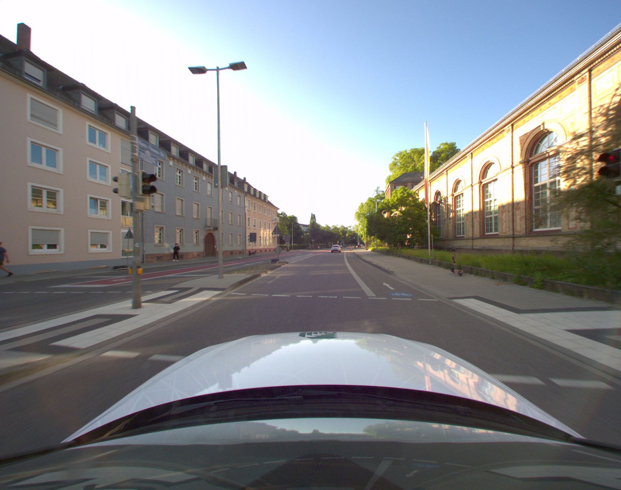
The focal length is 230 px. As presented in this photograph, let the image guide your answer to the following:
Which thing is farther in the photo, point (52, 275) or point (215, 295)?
point (52, 275)

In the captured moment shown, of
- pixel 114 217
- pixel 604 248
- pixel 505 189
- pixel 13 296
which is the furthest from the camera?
pixel 114 217

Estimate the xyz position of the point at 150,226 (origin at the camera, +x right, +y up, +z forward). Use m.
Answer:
(-16.10, 1.69, 22.68)

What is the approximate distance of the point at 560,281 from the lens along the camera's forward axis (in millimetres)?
6302

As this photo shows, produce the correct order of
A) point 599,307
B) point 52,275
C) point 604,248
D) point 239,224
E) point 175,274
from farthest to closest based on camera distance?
1. point 239,224
2. point 52,275
3. point 175,274
4. point 604,248
5. point 599,307

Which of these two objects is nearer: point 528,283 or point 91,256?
point 528,283

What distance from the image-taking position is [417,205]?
93.5 ft

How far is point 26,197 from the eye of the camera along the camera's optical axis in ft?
45.7

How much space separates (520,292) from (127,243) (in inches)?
1035

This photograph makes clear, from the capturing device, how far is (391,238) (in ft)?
90.7

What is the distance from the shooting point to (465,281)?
29.4 ft

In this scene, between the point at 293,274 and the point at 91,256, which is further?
the point at 91,256

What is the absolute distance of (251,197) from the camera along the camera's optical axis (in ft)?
149

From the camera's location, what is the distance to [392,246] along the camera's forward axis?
27139 mm

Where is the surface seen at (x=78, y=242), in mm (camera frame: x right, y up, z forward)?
(-16898, 64, 16647)

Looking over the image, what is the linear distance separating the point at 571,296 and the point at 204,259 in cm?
3131

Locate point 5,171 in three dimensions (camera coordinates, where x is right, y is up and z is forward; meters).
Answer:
(-17.41, 3.99, 13.08)

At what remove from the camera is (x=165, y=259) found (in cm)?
2450

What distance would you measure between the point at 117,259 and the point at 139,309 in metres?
18.8

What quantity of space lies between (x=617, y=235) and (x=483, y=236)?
15.4 meters

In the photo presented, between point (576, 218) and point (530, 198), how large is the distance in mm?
11266

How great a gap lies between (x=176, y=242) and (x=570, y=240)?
30319 mm

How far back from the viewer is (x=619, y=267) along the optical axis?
5489 mm
